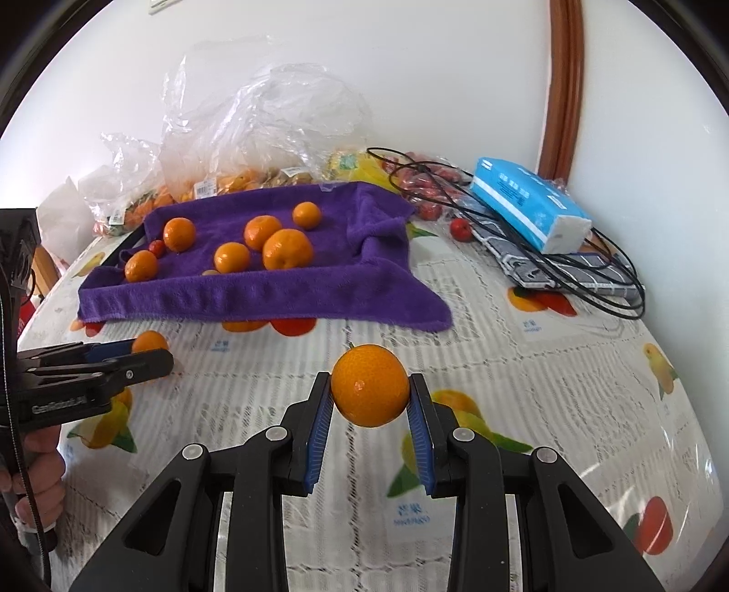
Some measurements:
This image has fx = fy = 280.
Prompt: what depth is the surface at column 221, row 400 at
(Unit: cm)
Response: approximately 15.7 centimetres

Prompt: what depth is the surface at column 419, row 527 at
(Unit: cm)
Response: approximately 10.4 centimetres

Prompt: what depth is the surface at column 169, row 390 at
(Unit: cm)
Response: approximately 15.8 centimetres

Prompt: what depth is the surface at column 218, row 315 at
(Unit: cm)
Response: approximately 20.3 centimetres

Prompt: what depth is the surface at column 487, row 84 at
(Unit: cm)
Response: approximately 37.2 centimetres

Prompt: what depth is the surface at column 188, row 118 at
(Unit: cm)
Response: approximately 21.0 centimetres

